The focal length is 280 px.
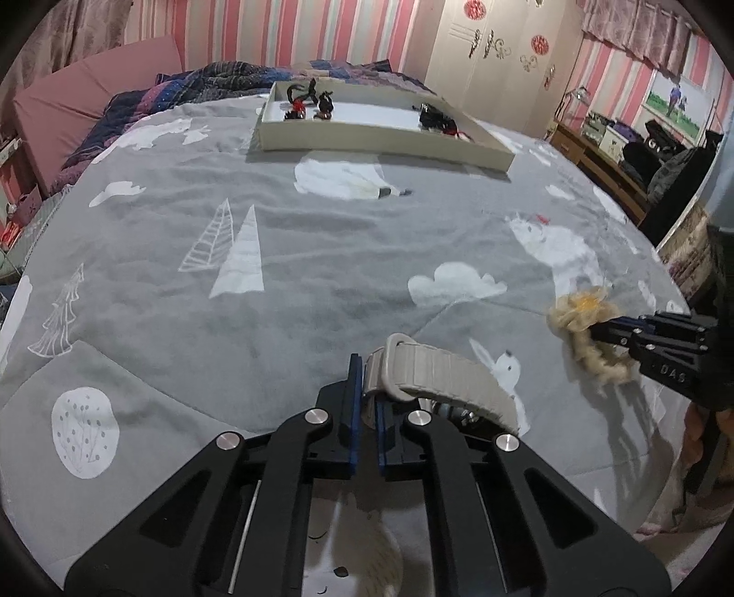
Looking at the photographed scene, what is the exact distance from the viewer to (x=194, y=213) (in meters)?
0.19

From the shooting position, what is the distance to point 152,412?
0.10 metres

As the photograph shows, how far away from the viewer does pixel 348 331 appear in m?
0.15

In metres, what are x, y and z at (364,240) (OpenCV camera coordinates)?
(-0.001, -0.037, 0.200)

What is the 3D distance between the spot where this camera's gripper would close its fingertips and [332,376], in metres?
0.02

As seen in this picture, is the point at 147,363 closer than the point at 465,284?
Yes

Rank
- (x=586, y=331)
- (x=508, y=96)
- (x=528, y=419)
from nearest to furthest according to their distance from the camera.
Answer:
(x=528, y=419), (x=586, y=331), (x=508, y=96)

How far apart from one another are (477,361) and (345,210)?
0.15 meters

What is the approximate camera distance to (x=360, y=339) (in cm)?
15.3

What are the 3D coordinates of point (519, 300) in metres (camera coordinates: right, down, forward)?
(0.116, 0.005, 0.194)

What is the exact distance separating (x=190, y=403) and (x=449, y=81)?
2.71 m

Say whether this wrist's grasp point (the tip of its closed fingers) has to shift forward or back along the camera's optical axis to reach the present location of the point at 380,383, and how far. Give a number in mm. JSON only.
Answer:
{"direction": "back", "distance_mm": 34}

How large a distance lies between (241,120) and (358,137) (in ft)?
0.61

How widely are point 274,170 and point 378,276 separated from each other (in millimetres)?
154

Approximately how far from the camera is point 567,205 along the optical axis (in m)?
0.35

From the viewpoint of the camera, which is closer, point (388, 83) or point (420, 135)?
point (420, 135)

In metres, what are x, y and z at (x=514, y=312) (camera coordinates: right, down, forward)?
(0.108, 0.014, 0.186)

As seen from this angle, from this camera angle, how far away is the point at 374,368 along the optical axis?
106mm

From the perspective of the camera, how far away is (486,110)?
2.13m

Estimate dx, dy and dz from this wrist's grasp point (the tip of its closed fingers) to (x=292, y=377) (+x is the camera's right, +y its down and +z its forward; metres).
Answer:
(-0.036, 0.007, 0.002)

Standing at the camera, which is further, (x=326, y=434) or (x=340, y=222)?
(x=340, y=222)

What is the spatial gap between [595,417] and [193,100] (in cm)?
175.3

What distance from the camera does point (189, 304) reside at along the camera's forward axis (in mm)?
143

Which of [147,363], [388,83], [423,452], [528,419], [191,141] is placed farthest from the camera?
[388,83]

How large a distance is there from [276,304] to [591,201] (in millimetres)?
587

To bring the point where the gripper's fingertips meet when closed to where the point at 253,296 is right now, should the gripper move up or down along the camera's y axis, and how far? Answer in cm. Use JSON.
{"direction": "up", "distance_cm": 3.3}

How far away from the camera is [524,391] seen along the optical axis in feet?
0.48
